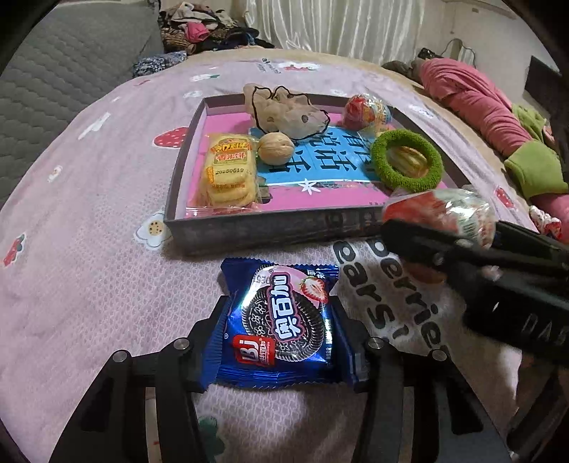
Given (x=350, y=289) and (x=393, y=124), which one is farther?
(x=393, y=124)

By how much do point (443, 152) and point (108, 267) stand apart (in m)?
0.38

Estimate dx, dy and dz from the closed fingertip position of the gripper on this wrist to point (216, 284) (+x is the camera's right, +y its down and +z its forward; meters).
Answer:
(-0.041, -0.009, 0.004)

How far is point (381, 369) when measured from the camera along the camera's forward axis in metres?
0.06

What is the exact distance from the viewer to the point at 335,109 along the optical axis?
0.942 ft

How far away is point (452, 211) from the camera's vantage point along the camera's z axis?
0.09 metres

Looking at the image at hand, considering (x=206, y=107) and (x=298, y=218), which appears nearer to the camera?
(x=298, y=218)

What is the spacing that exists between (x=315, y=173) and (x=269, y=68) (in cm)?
49.7

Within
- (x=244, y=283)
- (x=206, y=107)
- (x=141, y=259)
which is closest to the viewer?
(x=244, y=283)

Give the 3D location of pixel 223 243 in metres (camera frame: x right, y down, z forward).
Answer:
(-0.039, 0.000, 0.144)

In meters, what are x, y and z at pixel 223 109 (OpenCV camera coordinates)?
(-0.081, -0.192, 0.263)

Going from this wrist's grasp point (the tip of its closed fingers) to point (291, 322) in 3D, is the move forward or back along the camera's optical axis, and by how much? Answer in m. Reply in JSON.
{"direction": "back", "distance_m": 0.032}

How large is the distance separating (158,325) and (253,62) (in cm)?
74.5

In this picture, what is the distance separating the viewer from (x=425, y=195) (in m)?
0.10

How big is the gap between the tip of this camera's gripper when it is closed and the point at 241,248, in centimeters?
4.6

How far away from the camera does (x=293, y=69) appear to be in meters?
0.46

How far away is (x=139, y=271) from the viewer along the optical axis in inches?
5.12

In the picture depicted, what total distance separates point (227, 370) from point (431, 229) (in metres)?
0.12

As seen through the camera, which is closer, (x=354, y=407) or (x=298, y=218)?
(x=354, y=407)

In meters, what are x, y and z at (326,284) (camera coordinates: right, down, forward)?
(0.024, 0.021, 0.113)

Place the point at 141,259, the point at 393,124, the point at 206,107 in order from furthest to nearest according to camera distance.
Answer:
the point at 393,124 > the point at 206,107 > the point at 141,259

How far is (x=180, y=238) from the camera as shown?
0.440 feet

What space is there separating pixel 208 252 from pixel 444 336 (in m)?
0.18

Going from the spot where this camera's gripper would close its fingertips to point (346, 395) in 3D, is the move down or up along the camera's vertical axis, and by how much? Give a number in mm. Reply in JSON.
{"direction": "down", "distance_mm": 47}

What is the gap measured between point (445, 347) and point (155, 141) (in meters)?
0.36

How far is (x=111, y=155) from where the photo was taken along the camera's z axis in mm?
209

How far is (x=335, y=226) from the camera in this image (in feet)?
0.49
